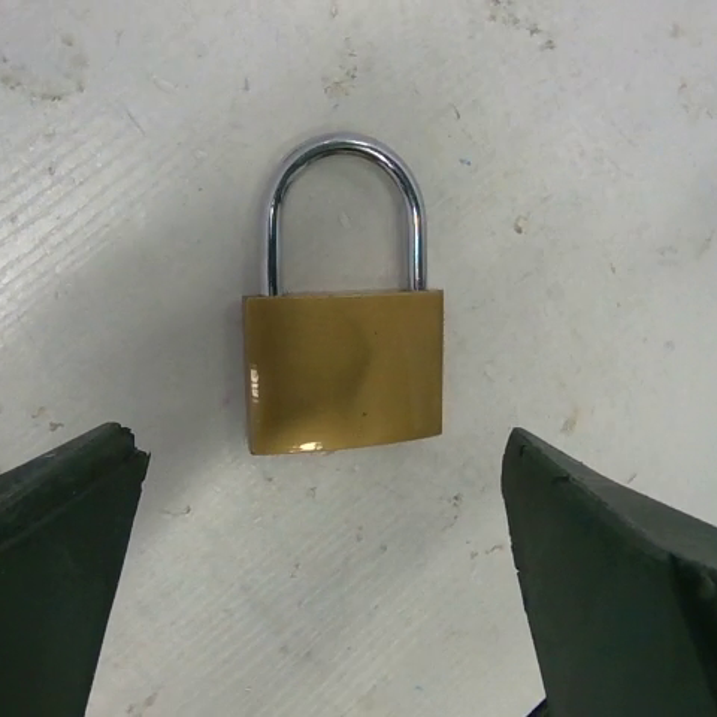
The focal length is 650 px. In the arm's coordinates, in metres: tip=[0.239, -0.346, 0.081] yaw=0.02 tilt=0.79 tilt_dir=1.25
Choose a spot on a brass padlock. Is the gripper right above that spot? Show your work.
Brass padlock: at (342, 350)
Where the gripper would land: (264, 394)
Error right in the image ≈ 0.025 m
Error up in the image ≈ 0.013 m
Image right, in the arm's axes = (cos(yaw), sin(yaw)) = (cos(0.02), sin(0.02)) = (1.000, 0.020)
Image up, in the arm's axes = (-sin(yaw), cos(yaw)) = (-0.020, 1.000)
Move = error right * image right + error up * image up = 0.025 * (1.000, 0.020) + 0.013 * (-0.020, 1.000) = (0.025, 0.013) m
New position = tip + move = (0.239, -0.346) + (0.025, 0.013) = (0.264, -0.333) m
Distance to move = sqrt(0.025^2 + 0.013^2) = 0.028 m
Lined up (within 0.02 m)? 0.028 >= 0.02, so no
